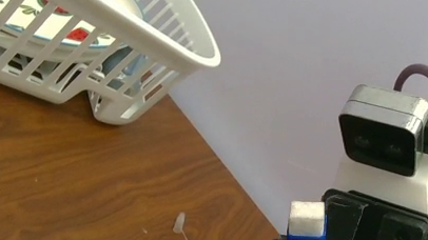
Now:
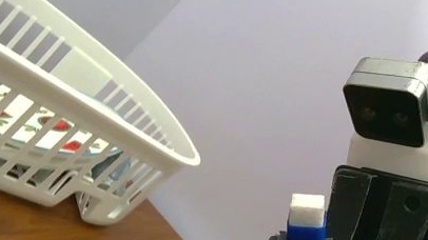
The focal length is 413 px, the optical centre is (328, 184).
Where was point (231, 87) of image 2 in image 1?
out of view
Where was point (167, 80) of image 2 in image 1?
out of view
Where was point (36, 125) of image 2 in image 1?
[35, 6]
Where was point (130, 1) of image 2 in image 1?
out of view
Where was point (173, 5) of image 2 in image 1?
out of view
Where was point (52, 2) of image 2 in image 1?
out of view
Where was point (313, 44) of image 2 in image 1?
out of view
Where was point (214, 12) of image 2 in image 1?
out of view
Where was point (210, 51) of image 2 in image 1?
out of view
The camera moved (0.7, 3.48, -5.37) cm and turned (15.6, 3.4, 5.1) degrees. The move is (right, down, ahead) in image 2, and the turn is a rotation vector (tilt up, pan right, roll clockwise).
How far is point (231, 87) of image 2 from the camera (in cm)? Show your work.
Same point in image 1: out of view, so can't triangulate
Depth ≈ 82.8 cm
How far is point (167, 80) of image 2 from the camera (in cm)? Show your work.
Same point in image 1: out of view, so can't triangulate
Depth ≈ 84.9 cm
